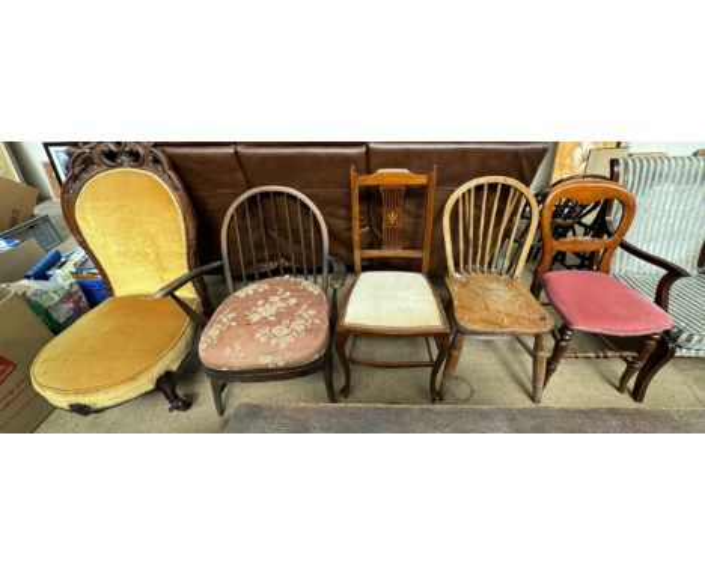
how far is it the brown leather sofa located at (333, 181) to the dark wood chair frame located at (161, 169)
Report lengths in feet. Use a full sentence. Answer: The actual distance between the brown leather sofa located at (333, 181) and the dark wood chair frame located at (161, 169) is close to 2.4 feet.
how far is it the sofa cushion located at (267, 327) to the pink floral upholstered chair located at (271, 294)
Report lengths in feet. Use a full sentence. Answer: The actual distance between the sofa cushion located at (267, 327) and the pink floral upholstered chair located at (271, 294) is close to 0.6 feet.
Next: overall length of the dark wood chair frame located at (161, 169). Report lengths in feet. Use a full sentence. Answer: The longest measurement of the dark wood chair frame located at (161, 169) is around 3.7 feet.
